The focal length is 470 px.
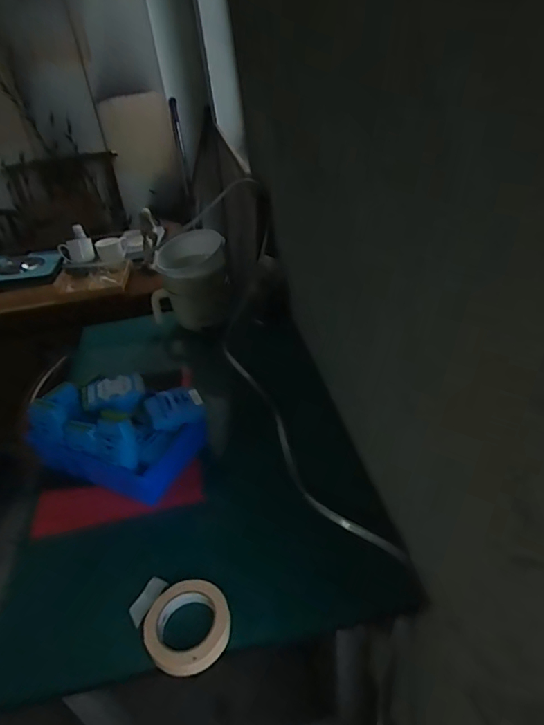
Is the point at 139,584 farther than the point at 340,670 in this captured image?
No

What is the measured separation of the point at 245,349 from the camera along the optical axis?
118.9cm

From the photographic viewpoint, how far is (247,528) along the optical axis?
786mm

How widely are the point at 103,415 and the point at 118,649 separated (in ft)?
1.255

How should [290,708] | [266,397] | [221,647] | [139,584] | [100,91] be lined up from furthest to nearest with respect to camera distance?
[100,91]
[290,708]
[266,397]
[139,584]
[221,647]

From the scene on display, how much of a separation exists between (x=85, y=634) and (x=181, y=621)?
126 mm

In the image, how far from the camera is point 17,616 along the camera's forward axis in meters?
0.639

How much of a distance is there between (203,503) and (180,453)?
102 mm

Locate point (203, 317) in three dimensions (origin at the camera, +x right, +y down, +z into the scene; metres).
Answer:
(-0.181, -0.120, 1.250)

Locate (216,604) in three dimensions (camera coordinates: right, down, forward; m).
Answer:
(-0.074, 0.324, 0.629)

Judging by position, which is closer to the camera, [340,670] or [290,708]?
[340,670]

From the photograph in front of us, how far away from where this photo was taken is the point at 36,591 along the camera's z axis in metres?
0.671

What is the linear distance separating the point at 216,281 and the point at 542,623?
1.005 metres

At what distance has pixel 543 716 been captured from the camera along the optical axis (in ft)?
1.399

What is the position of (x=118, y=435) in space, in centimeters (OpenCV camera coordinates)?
(-25.2, 12.0, 77.5)

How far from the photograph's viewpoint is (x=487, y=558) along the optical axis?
1.503 feet

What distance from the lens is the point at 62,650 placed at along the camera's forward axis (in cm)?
61.4

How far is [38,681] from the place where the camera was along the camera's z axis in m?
0.591

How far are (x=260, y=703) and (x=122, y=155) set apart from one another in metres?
2.579

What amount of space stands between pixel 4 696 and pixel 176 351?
2.908 feet

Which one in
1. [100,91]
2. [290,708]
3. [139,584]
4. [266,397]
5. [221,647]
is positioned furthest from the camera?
[100,91]

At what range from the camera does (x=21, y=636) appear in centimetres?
62.0

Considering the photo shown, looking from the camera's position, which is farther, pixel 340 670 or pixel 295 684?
pixel 295 684
